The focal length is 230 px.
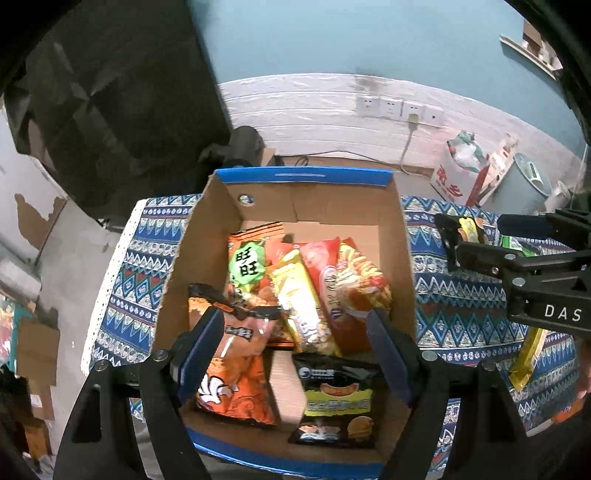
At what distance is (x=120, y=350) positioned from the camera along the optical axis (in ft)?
0.873

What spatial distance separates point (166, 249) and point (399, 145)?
88.2 cm

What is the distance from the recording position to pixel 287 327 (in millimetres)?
228

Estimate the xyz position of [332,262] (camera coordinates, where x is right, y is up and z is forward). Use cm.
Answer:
(4.4, -1.5, 25.6)

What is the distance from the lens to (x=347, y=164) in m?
0.910

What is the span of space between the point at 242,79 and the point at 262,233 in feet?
2.316

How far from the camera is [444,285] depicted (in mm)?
258

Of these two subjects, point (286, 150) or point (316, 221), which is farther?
point (286, 150)

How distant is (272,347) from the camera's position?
25.9cm

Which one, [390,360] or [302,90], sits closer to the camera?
[390,360]

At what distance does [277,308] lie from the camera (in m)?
0.198

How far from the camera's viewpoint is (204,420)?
0.184 m

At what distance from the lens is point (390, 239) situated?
0.251m

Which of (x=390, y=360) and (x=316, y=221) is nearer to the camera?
(x=390, y=360)

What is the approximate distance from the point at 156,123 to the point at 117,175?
0.173 m

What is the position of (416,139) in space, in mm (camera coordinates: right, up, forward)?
(486, 436, 728)

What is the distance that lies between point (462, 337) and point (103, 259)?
4.528 feet

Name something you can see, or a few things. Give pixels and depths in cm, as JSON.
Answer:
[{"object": "red-orange crinkly packet", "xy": [364, 273], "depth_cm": 22.3}, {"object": "blue-rimmed cardboard box", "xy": [302, 176], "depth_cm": 26.2}]
